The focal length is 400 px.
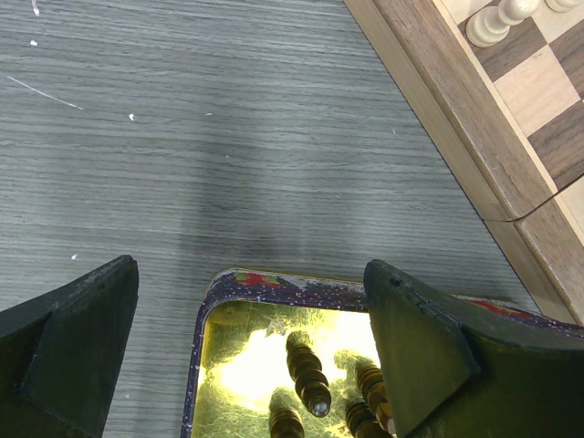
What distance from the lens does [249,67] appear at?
188 mm

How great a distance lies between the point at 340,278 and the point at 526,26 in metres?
0.140

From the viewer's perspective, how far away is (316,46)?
193 millimetres

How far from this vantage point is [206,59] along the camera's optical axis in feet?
0.604

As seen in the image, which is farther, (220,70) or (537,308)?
(537,308)

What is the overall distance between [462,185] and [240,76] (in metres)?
0.123

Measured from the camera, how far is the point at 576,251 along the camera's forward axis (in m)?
0.192

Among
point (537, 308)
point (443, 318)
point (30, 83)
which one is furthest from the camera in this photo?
point (537, 308)

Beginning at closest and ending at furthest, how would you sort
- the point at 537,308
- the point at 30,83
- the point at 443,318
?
the point at 443,318
the point at 30,83
the point at 537,308

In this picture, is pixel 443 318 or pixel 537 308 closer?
pixel 443 318

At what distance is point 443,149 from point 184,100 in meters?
0.128

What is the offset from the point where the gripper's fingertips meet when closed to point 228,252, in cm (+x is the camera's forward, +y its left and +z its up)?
(4.3, 1.5, 0.3)

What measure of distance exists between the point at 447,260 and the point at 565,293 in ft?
0.168

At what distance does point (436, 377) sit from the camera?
9.1 cm

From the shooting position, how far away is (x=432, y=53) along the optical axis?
6.94 inches

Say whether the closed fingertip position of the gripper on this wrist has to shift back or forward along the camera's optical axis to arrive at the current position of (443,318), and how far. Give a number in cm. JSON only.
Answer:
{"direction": "back", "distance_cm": 5.9}

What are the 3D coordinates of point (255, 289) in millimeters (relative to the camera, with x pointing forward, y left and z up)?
(167, 16, -30)

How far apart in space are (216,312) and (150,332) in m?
0.036

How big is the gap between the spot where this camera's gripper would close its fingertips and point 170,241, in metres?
0.057

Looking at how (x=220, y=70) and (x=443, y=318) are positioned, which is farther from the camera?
(x=220, y=70)

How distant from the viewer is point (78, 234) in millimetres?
179

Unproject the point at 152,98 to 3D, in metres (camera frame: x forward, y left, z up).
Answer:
(0.181, 0.066, 0.057)

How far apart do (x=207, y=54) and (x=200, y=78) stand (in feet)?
0.038

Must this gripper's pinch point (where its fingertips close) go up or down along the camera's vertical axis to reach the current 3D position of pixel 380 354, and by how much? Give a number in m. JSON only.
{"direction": "down", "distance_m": 0.025}

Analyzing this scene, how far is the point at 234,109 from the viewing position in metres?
0.188

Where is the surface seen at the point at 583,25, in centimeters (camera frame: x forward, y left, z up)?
(18.6, -12.8, 8.6)

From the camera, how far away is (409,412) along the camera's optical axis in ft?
0.353
